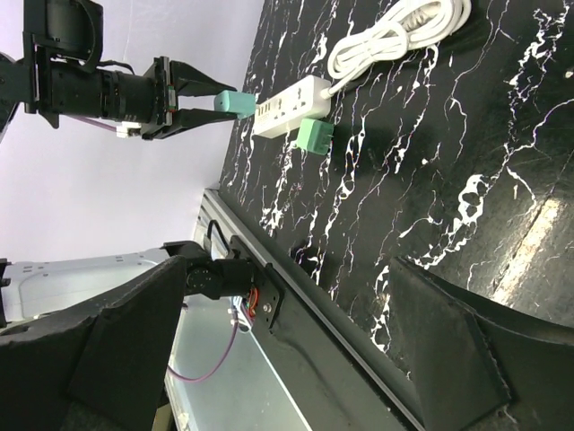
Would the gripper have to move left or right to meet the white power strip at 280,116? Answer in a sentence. The lateral correction needed for the white power strip at 280,116 is to the left.
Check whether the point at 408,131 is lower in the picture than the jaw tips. No.
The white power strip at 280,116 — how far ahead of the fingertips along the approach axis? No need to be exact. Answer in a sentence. The forward offset of the white power strip at 280,116 from the gripper's fingertips along the gripper's pointing direction is 37 cm.
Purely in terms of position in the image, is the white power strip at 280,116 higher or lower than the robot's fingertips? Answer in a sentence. In the image, the white power strip at 280,116 appears higher than the robot's fingertips.
